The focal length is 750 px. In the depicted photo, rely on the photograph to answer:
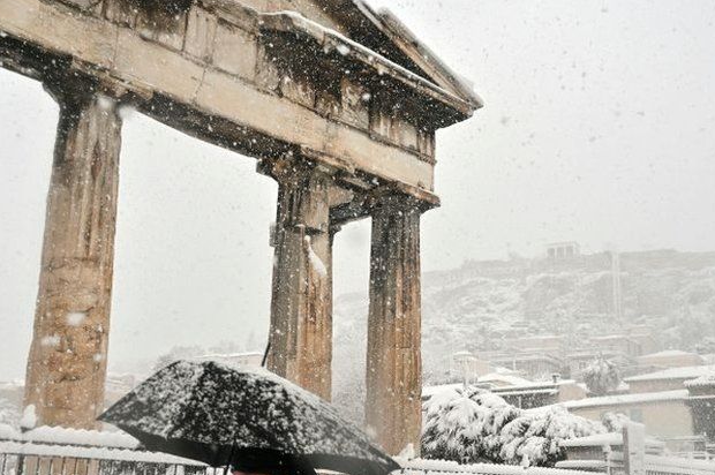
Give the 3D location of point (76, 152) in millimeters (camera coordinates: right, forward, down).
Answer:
(-3837, 10003, -1161)

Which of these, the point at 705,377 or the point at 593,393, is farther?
the point at 593,393

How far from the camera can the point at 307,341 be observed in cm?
1198

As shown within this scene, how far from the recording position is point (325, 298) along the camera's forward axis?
12.5 m

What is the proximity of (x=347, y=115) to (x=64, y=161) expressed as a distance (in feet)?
17.1

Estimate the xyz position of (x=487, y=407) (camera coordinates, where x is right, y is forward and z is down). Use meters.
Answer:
(2.75, 16.02, 3.64)

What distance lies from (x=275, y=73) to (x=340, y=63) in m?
1.20

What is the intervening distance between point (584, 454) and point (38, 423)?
1083cm

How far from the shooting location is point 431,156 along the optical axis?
1497 cm

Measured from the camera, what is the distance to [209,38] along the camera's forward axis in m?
11.4

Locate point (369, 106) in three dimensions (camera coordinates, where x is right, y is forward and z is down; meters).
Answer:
(0.20, 13.87, -2.38)

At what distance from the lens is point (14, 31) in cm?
936

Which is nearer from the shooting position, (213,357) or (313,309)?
(213,357)

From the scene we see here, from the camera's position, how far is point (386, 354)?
13544 mm

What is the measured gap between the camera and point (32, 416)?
22.5 ft

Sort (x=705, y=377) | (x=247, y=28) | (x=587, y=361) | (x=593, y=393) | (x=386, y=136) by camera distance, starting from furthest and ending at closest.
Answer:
(x=587, y=361), (x=593, y=393), (x=705, y=377), (x=386, y=136), (x=247, y=28)

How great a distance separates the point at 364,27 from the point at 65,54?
217 inches

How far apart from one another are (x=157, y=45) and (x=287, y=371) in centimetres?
528

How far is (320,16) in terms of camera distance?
1312 cm

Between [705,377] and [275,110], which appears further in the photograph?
[705,377]

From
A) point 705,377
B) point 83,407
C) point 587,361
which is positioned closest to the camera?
point 83,407

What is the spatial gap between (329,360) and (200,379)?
980 cm

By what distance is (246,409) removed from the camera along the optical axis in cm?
233
